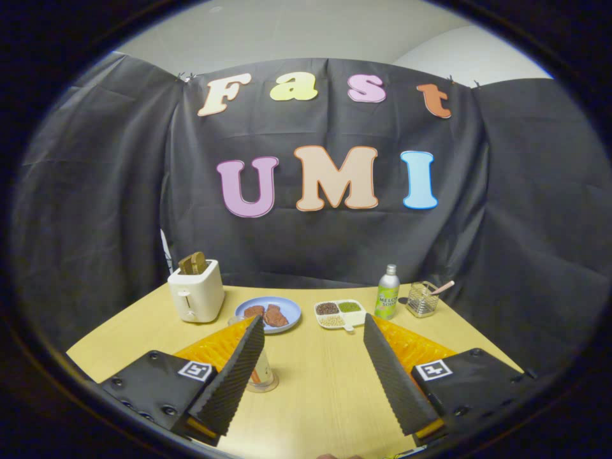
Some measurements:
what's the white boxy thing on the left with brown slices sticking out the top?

a toaster

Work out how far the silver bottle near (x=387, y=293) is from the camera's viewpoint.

~51.7 cm

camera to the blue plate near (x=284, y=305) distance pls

~64.3 cm

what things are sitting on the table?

toaster, blue plate with brown patties, divided dish, green bottle, clear containers

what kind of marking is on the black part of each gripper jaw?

a black and white square tag

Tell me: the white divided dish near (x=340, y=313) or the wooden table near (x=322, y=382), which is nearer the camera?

the wooden table

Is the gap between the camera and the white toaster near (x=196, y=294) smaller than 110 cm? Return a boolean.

true

